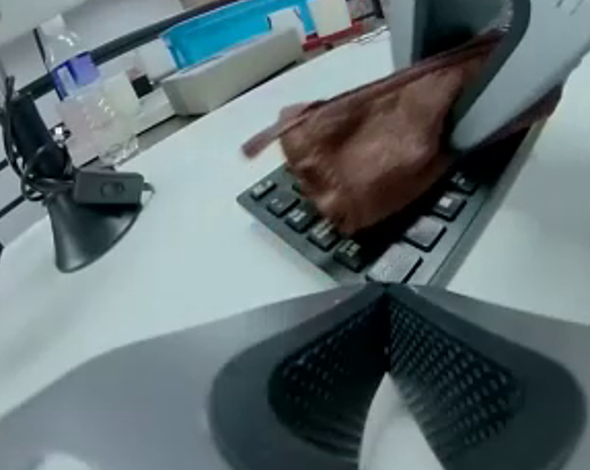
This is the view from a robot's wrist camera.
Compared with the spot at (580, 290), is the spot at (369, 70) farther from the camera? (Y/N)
Y
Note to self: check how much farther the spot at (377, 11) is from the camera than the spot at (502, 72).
178.9 cm
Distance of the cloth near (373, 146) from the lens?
11.8 cm
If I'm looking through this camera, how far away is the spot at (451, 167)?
14.3 cm
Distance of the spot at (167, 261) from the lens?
21.9 cm
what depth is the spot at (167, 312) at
18.5 cm
